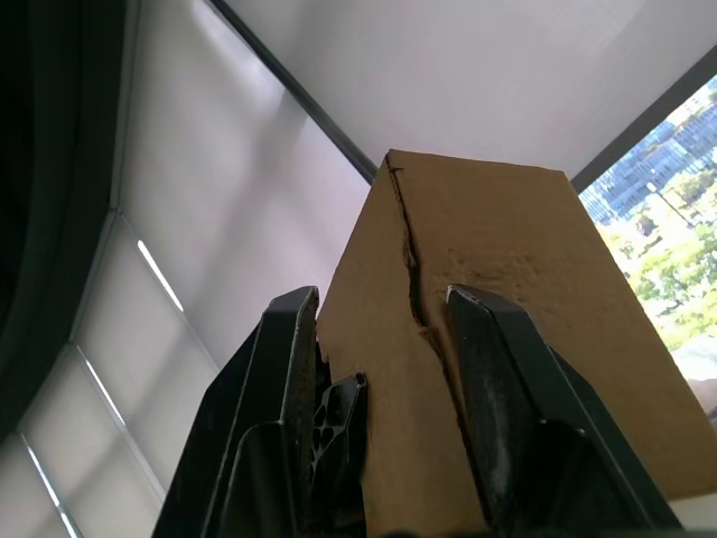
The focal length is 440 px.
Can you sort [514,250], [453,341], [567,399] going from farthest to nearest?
[514,250], [453,341], [567,399]

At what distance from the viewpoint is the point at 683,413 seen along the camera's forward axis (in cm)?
10.7

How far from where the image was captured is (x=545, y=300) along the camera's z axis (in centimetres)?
11.2

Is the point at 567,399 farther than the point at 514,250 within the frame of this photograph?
No

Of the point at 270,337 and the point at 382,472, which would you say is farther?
the point at 382,472

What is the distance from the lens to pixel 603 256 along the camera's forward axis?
0.436 feet

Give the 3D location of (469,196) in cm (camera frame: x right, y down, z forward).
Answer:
(3.3, -2.1, 13.1)

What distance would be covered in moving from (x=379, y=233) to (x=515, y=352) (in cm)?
6.9

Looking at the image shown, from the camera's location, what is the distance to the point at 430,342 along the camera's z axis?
100 millimetres

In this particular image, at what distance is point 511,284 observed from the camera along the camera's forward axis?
0.365ft

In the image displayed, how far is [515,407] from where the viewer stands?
0.066 metres

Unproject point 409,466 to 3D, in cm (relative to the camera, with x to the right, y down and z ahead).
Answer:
(1.2, 4.7, 10.3)

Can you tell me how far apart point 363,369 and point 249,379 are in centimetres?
7.0

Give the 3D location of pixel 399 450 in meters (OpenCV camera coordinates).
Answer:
(0.010, 0.045, 0.108)

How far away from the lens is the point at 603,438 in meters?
0.062

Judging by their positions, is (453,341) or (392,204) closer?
(453,341)

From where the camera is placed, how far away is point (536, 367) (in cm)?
6.8

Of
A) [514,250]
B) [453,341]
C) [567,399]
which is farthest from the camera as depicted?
[514,250]

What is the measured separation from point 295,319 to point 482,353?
1.34 inches

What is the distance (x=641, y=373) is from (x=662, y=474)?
2.4 centimetres

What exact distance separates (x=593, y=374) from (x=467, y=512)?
0.045 metres

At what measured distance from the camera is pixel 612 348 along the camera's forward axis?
0.112m

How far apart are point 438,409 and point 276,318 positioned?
0.133ft
